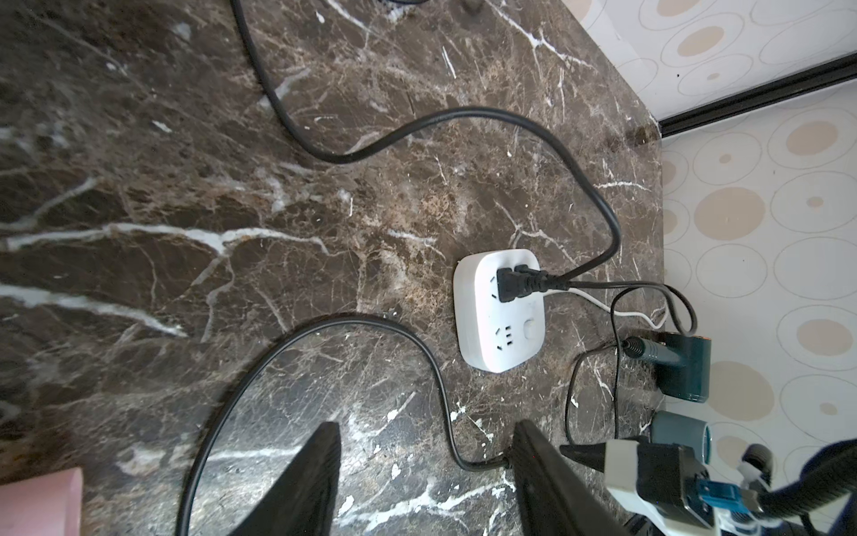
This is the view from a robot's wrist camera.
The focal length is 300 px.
- Seen from the wrist camera, if the arm fetches the white square socket block seen at <501, 330> and brings it back to the gripper's starting point, is the trip out a move to the left?
- No.
- Swiping the white square socket block seen at <501, 330> away from the gripper: left or right, from the camera's view?
- Right.
- If the gripper sweeps from the far right of the camera view to the far left, does it pass the black plug before or after passing its current position?
- Before.
